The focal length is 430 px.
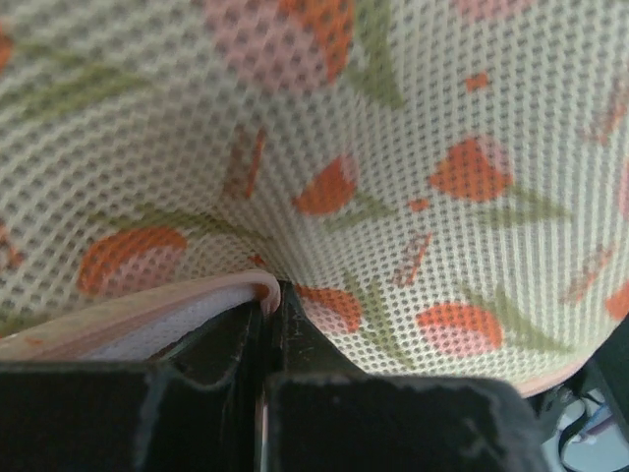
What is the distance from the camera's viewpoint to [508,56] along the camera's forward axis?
0.342ft

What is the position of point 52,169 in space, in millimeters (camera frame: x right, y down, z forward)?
(-58, -15, 90)

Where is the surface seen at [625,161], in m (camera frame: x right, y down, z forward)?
(0.088, -0.021, 0.123)

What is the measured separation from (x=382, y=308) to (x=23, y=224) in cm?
9.7

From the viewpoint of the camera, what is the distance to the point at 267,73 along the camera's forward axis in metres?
0.095

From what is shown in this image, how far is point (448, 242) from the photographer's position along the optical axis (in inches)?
4.93

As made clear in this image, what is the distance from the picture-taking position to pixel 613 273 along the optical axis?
5.44 inches

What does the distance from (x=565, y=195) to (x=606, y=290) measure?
3.9 cm

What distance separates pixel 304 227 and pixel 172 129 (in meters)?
0.043

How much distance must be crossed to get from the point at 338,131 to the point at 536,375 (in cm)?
10.5

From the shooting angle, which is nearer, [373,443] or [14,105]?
[373,443]

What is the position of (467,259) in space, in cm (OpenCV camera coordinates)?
(4.5, 0.7, 12.8)

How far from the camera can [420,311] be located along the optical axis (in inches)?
5.18

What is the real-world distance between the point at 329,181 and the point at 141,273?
55 mm

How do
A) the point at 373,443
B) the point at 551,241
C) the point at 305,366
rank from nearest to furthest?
1. the point at 373,443
2. the point at 305,366
3. the point at 551,241

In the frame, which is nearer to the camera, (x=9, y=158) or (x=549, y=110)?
(x=9, y=158)

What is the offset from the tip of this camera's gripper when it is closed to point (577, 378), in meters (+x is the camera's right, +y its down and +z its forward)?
(0.216, 0.091, 0.185)

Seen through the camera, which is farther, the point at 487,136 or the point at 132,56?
the point at 487,136

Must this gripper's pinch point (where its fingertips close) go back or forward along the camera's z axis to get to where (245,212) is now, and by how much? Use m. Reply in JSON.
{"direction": "back", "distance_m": 0.036}

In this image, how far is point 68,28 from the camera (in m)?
0.082

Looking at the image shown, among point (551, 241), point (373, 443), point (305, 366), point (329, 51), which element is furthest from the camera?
point (551, 241)

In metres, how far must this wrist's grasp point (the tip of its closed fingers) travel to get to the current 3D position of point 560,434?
0.352

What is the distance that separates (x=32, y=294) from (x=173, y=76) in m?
0.061

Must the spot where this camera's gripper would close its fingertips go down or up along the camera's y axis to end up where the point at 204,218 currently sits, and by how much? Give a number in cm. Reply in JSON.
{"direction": "up", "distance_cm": 2.3}

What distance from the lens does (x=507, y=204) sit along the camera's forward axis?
12.3cm

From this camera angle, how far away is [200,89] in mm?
94

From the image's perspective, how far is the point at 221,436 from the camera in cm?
5.2
